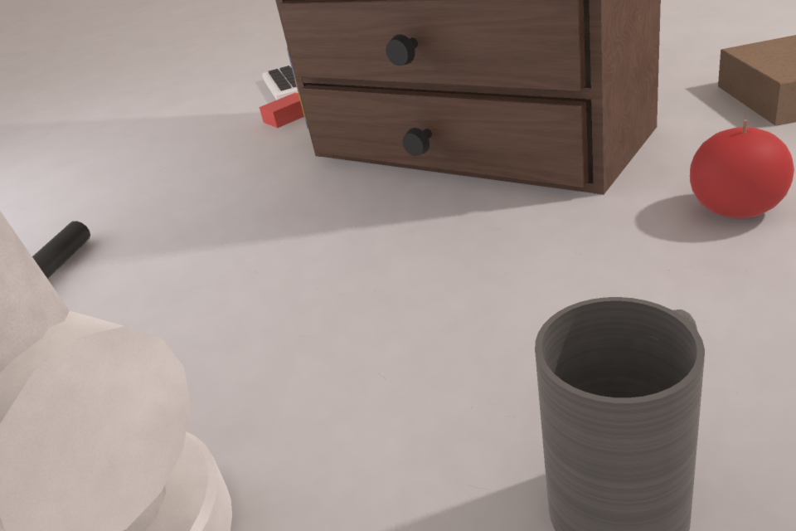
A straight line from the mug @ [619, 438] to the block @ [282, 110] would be 74 cm long.
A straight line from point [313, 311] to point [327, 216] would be 16 cm long.
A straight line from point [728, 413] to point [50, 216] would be 74 cm long.
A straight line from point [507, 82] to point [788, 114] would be 29 cm long.
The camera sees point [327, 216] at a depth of 69 cm.
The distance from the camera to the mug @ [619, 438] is 29 cm.
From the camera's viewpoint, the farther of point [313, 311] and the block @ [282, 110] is the block @ [282, 110].
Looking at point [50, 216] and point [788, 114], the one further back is point [50, 216].
